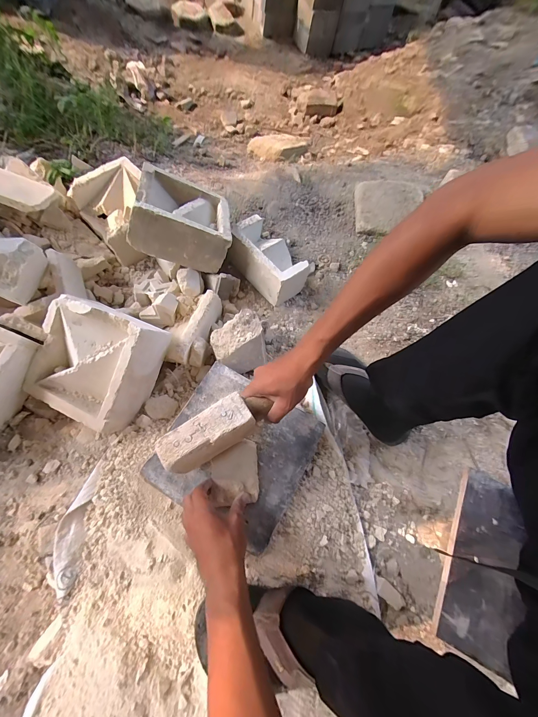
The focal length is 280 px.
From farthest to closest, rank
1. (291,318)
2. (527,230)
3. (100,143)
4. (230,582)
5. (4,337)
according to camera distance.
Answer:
(100,143)
(291,318)
(4,337)
(230,582)
(527,230)

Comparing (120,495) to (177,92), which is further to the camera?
(177,92)

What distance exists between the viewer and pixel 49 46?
111.9 centimetres

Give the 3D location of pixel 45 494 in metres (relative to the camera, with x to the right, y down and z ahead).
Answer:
(-0.393, 0.240, 0.494)

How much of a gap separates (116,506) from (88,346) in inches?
11.16

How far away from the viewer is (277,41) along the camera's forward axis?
5.356ft

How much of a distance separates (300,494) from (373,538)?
0.170 meters

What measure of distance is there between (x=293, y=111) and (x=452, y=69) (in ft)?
2.485

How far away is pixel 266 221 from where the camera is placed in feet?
2.626

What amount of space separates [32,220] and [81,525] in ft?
2.332

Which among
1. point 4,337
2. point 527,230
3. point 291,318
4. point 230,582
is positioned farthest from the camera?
point 291,318

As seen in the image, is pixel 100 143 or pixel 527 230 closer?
pixel 527 230

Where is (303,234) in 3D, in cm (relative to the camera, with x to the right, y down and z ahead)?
(10.0, -35.9, 81.4)

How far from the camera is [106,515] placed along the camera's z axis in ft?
1.508

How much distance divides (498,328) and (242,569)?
386 millimetres

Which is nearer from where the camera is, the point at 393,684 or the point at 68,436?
the point at 393,684

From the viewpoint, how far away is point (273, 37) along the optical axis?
1.607 m

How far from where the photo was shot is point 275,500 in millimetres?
472

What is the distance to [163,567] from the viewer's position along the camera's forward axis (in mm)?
423

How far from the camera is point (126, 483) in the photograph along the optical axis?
0.485 meters

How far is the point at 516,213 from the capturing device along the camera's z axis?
9.23 inches

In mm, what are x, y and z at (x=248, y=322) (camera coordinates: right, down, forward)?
(-43, -76, 585)

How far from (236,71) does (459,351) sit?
2.101 metres
